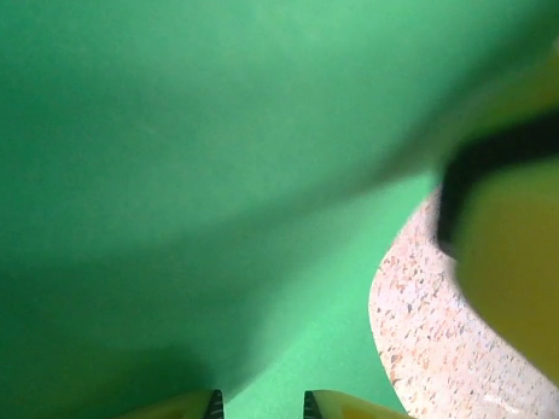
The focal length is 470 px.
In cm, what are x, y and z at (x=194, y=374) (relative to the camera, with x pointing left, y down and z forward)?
(1.7, 3.3, 9.0)

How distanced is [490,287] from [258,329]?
61 millimetres

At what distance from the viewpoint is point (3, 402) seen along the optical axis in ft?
0.209

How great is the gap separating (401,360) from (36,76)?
12.5cm

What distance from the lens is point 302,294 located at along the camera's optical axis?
0.363ft

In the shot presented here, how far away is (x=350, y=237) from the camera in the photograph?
0.384 ft

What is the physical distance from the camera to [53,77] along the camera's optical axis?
0.065 m

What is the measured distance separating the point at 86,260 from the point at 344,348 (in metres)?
0.074

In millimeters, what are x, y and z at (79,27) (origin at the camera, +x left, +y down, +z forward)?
(28, -25, 66)

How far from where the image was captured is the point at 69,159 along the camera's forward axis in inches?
2.67

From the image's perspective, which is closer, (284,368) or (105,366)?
(105,366)

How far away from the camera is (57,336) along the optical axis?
6.9cm

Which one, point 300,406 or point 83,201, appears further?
point 300,406

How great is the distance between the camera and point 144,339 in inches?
3.16

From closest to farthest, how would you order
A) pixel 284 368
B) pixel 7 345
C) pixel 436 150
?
1. pixel 7 345
2. pixel 284 368
3. pixel 436 150

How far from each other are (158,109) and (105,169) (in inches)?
0.52

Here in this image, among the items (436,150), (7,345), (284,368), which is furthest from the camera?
(436,150)

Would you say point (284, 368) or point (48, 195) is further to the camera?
point (284, 368)

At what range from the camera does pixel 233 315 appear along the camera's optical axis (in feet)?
0.313

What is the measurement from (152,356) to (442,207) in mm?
55

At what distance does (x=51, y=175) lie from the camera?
2.61 inches

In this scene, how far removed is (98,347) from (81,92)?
0.040 m

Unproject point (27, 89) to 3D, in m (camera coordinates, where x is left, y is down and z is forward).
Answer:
(0.034, -0.016, 0.063)
